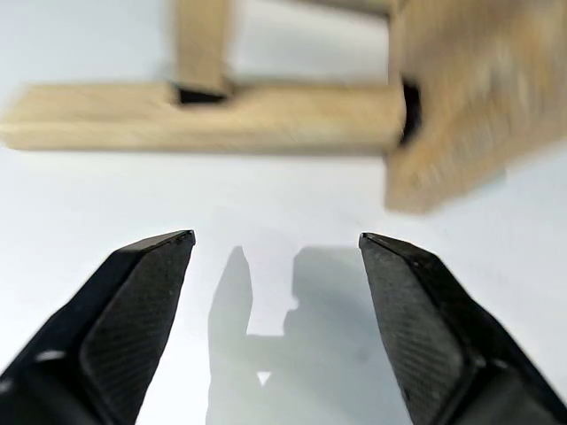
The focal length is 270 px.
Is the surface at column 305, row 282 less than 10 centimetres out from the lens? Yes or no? No
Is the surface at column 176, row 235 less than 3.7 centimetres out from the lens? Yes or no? No
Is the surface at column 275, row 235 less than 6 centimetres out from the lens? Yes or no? No
